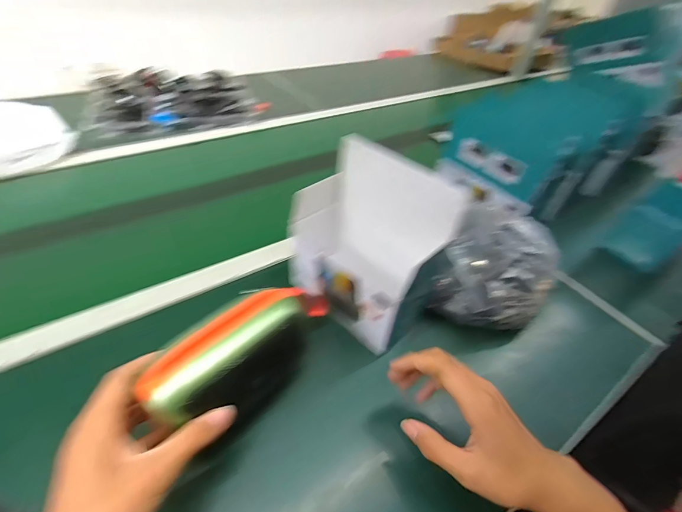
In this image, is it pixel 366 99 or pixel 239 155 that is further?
pixel 366 99

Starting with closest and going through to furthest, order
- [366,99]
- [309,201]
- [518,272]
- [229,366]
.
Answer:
[229,366] → [518,272] → [309,201] → [366,99]

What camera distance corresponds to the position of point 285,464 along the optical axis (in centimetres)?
41.7

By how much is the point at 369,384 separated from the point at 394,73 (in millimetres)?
1781

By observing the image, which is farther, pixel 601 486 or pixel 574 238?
pixel 574 238

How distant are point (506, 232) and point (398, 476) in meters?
0.331

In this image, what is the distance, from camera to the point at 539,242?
1.432 ft

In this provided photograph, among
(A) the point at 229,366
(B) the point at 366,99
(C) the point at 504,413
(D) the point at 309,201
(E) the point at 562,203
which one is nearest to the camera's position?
(C) the point at 504,413

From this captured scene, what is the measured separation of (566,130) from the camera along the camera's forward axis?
28.91 inches

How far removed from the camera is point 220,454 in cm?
40.1

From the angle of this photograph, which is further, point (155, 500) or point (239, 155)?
point (239, 155)

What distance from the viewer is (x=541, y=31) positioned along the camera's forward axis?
1.398 meters

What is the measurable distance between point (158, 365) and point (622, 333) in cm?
60.5

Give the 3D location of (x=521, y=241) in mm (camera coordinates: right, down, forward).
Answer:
(233, -19, 437)

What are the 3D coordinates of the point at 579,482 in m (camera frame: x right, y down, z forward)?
(0.194, 0.184, 0.276)

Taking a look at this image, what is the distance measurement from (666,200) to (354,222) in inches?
18.21

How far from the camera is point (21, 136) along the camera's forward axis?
2.386 feet

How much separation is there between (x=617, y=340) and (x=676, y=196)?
0.225 metres

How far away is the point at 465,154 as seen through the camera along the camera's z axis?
0.541m

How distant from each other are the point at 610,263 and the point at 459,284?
0.506 meters

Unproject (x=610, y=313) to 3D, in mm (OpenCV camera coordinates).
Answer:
(405, 86, 510)

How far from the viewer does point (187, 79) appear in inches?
38.34

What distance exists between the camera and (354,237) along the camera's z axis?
477mm
